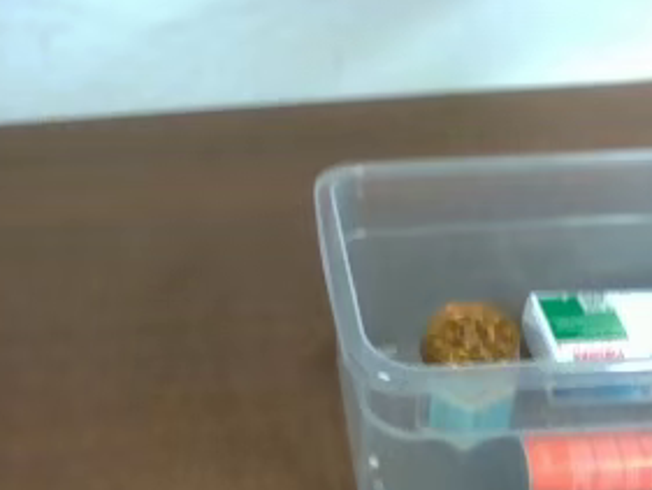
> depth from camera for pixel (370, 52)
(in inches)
23.9 inches
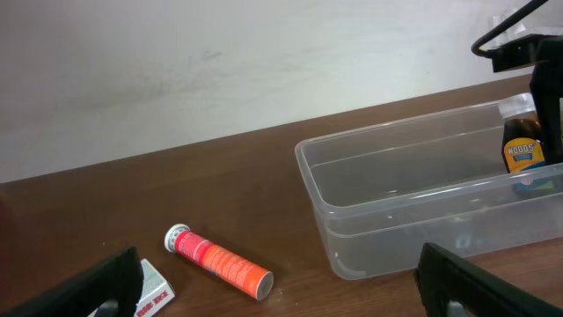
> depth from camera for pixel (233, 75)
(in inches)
22.5 inches
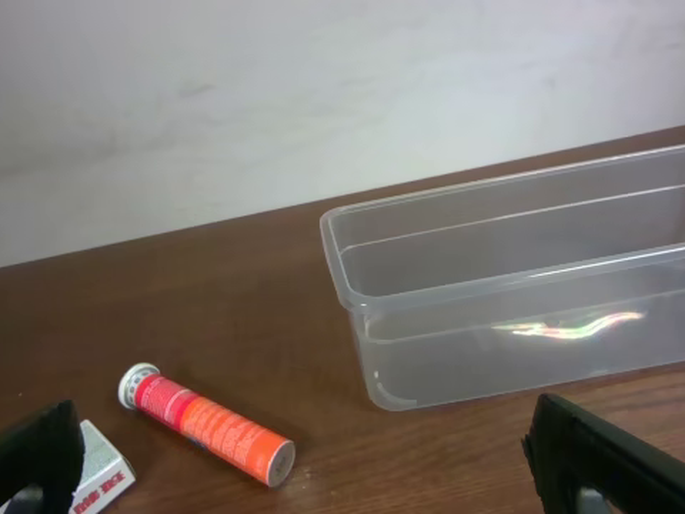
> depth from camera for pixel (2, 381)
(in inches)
14.9 inches
